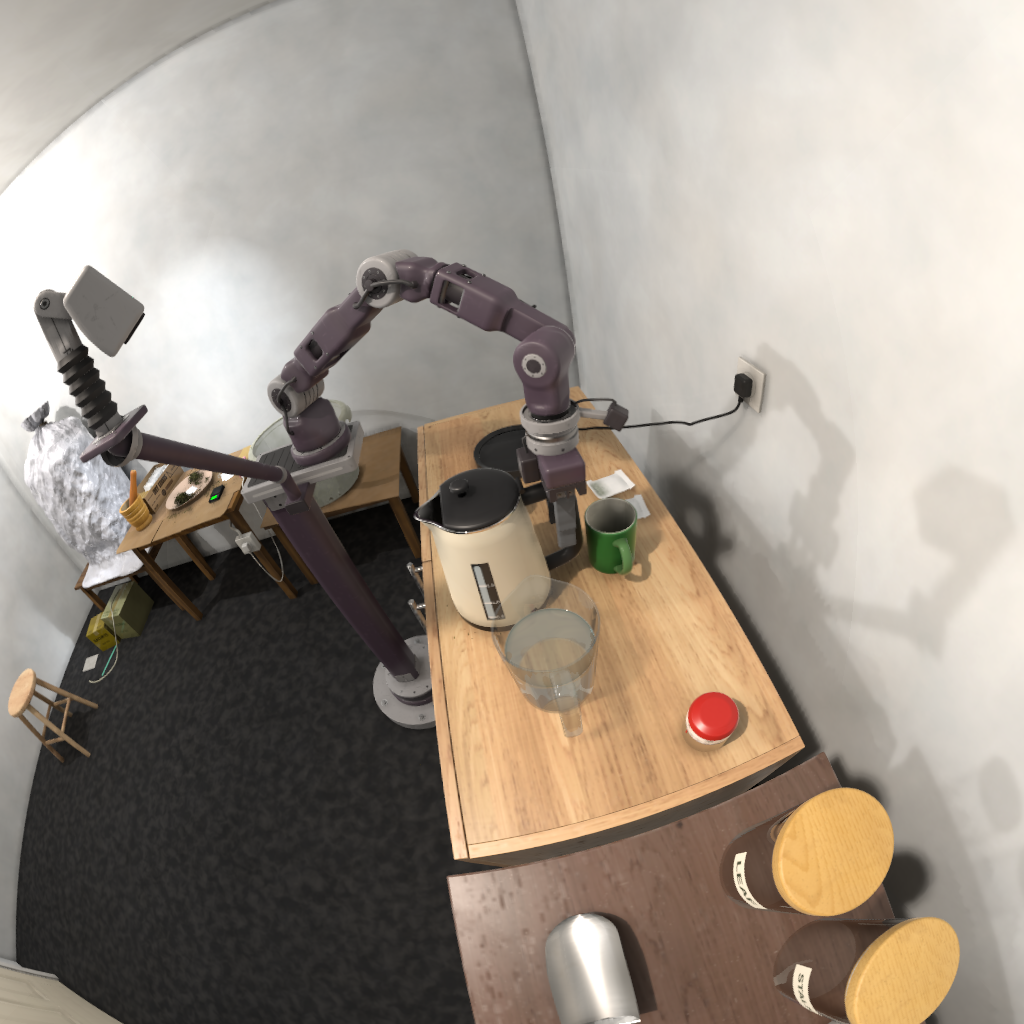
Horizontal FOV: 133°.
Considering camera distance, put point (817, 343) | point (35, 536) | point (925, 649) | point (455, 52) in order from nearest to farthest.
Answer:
point (925, 649) → point (817, 343) → point (455, 52) → point (35, 536)

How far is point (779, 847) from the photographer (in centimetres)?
20.0

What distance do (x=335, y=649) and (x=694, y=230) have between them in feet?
5.985

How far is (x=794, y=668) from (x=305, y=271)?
2.068 m

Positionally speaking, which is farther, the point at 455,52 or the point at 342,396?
the point at 342,396

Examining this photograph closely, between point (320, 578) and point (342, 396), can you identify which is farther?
point (342, 396)

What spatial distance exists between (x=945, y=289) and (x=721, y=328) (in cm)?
52.5

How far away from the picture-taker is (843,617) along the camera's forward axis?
599 mm

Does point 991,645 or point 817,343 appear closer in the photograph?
point 991,645

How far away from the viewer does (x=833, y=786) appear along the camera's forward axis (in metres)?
0.333

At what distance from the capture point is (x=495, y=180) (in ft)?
4.521

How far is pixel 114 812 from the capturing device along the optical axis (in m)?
1.050

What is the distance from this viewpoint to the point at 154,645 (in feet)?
5.818

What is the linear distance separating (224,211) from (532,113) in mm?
1268

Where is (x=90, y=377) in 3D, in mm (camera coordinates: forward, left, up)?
(229, 343, 109)

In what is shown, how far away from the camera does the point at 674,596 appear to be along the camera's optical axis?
62.4cm

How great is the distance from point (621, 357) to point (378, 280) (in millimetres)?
1085

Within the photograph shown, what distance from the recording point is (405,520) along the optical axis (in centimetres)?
179.3

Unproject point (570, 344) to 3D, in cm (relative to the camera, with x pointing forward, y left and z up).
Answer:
(45.2, -6.4, 18.2)

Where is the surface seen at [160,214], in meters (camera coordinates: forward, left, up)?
(1.095, 1.443, 1.222)

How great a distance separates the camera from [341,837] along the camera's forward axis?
1.064 meters

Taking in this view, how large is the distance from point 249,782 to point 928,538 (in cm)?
198.2

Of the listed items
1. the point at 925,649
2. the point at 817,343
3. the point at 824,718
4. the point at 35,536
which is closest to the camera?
the point at 925,649
